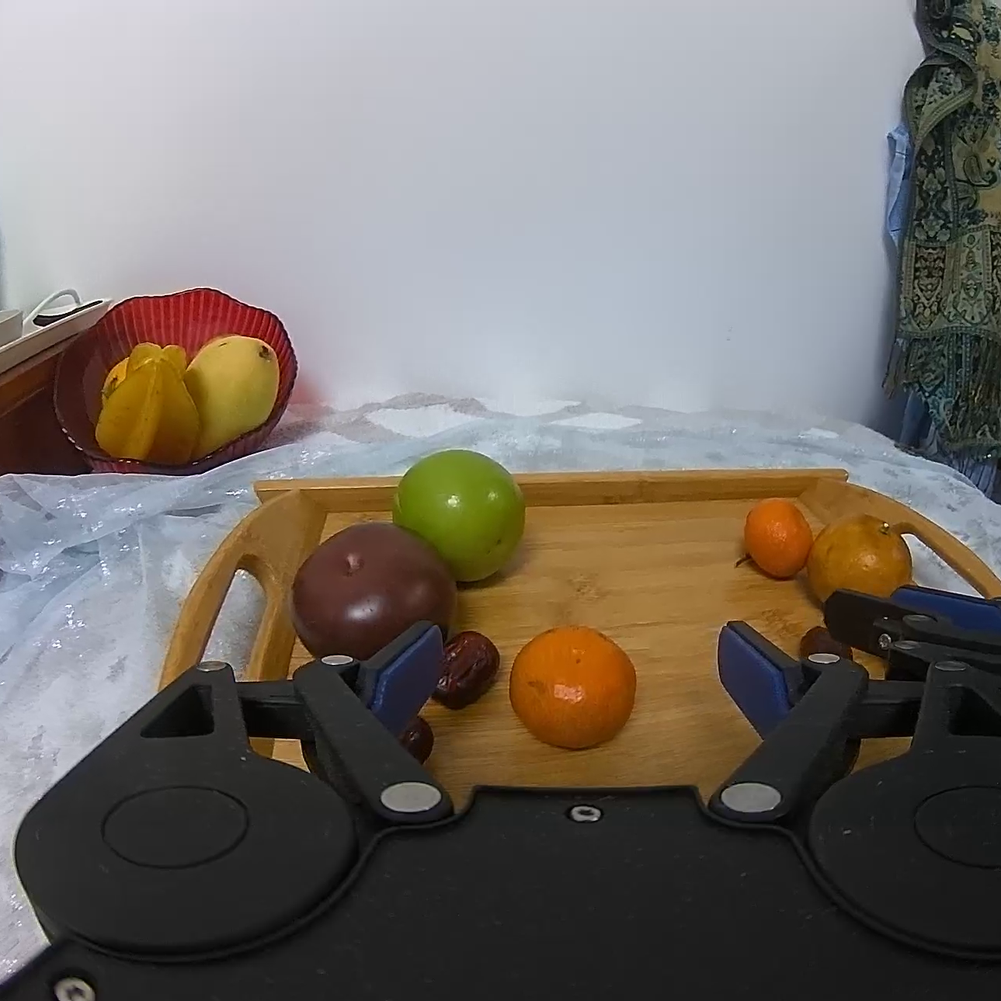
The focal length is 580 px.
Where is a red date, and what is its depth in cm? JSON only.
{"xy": [467, 669], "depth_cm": 19.5}
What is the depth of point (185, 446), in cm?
33.8
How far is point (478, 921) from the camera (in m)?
0.04
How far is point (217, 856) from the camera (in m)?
0.04
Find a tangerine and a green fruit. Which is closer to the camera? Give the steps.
Tangerine: at (572, 688), depth ≈ 17.5 cm
Green fruit: at (461, 515), depth ≈ 23.8 cm
Comparison: 17.5 < 23.8
Closer to the camera: tangerine
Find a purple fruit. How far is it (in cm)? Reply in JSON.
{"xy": [370, 591], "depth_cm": 19.1}
